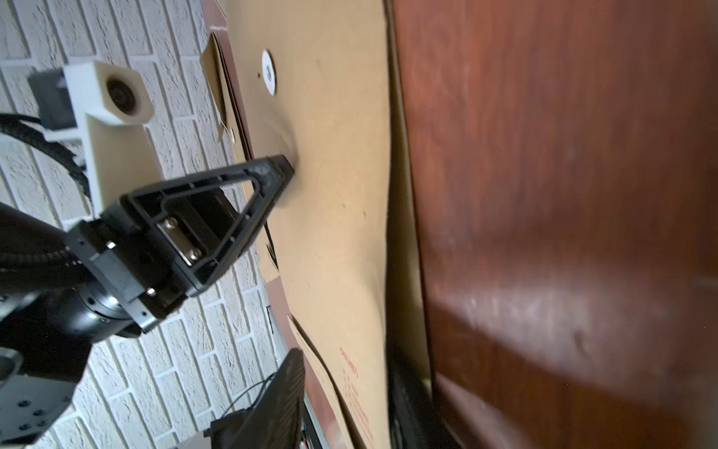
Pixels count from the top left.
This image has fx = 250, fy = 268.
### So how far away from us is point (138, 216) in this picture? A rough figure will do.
About 15 centimeters

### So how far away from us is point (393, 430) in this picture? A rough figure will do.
About 8 centimeters

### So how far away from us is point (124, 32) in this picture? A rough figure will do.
About 50 centimeters

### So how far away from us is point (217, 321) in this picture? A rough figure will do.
About 65 centimeters

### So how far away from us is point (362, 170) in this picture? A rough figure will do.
About 8 centimeters

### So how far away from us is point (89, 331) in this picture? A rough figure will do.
About 19 centimeters

